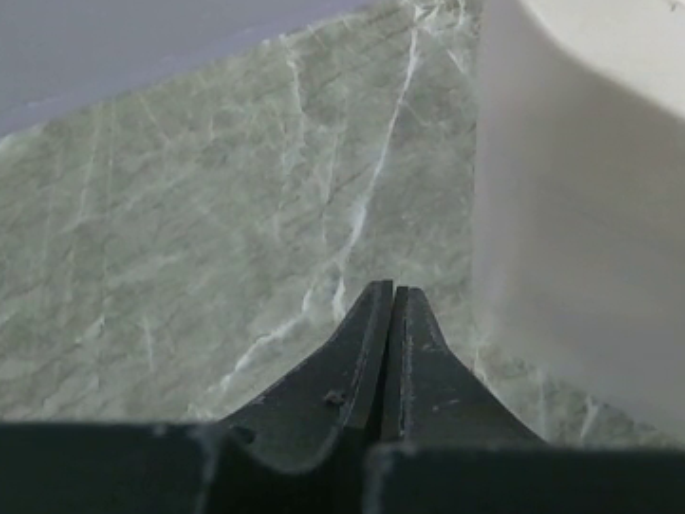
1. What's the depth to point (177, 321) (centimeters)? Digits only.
38.0
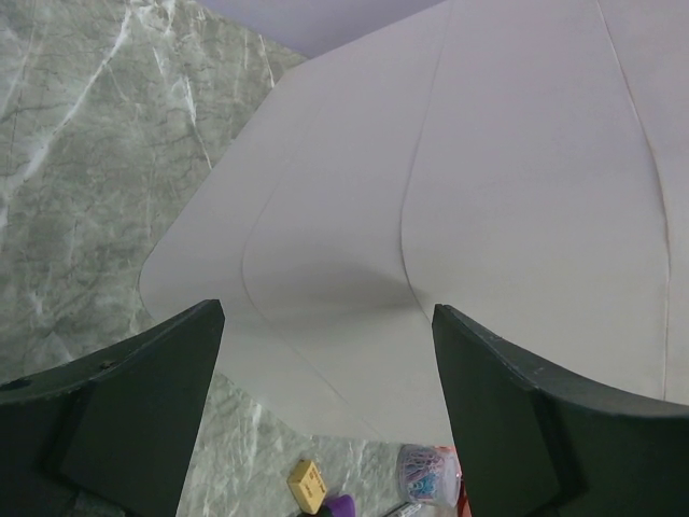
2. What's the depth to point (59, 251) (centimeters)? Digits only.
19.5
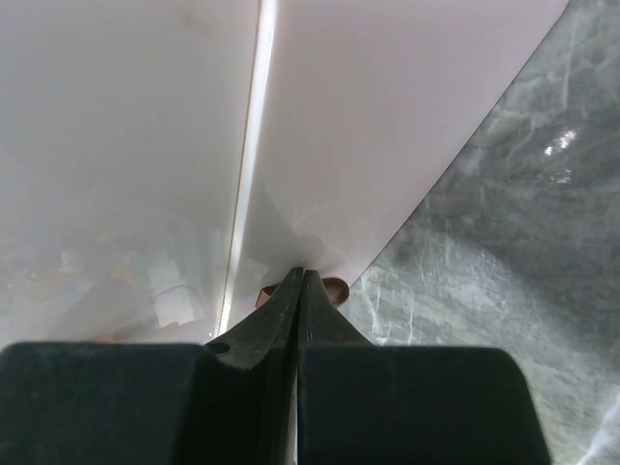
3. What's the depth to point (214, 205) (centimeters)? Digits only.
9.3
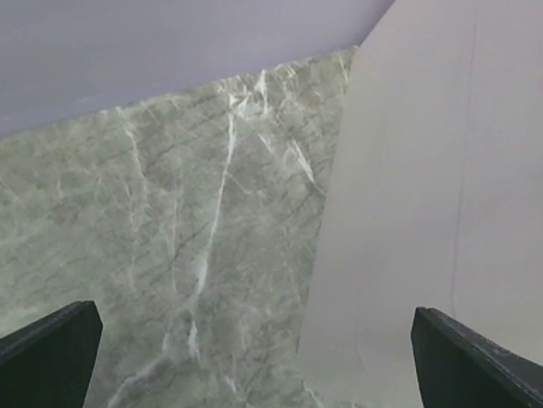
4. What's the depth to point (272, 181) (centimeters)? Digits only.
37.0
